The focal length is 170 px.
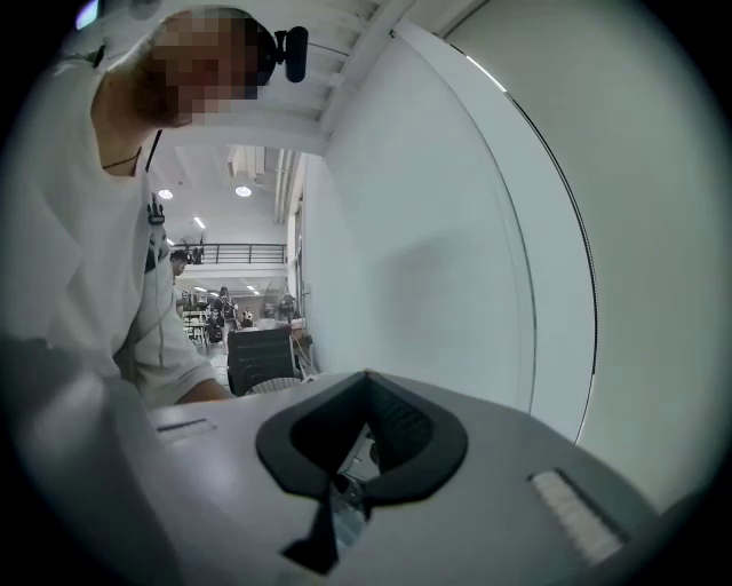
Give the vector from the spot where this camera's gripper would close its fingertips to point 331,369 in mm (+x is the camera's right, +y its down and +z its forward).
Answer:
(-279, 554, 1157)

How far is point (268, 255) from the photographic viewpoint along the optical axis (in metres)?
5.510

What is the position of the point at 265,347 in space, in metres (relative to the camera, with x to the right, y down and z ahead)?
(-0.752, 0.414, 1.135)

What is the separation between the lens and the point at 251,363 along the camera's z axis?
3.474 feet

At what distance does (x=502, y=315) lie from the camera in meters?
0.271

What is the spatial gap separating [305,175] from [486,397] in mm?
2977

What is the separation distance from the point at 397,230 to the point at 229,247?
652.0 centimetres

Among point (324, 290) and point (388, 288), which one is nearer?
point (388, 288)

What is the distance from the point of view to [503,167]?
228mm

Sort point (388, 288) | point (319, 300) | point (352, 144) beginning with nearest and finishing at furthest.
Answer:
point (388, 288) < point (352, 144) < point (319, 300)

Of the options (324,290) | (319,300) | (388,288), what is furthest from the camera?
(319,300)

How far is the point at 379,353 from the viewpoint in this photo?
2.124 feet

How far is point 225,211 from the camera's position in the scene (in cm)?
454.9

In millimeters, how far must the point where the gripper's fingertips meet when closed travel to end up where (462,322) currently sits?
322

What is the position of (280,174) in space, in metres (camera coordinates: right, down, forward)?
(-2.281, -3.060, 3.742)

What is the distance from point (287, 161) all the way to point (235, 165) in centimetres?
133.1

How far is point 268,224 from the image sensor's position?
17.556 feet

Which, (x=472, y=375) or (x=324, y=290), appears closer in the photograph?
(x=472, y=375)

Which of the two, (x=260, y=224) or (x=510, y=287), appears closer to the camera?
(x=510, y=287)

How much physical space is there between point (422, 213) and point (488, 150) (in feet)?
0.734

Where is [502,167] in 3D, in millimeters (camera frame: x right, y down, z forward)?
(251, -230, 231)

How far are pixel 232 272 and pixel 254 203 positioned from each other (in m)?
2.519

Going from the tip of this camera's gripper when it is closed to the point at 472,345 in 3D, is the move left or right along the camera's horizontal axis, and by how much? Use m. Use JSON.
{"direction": "right", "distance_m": 0.229}

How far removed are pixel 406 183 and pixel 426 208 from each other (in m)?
0.134

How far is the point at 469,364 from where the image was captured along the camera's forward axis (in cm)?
32.8

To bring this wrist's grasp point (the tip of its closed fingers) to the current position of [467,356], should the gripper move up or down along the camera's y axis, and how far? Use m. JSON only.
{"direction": "down", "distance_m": 0.090}

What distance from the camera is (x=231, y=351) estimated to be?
1.003 metres
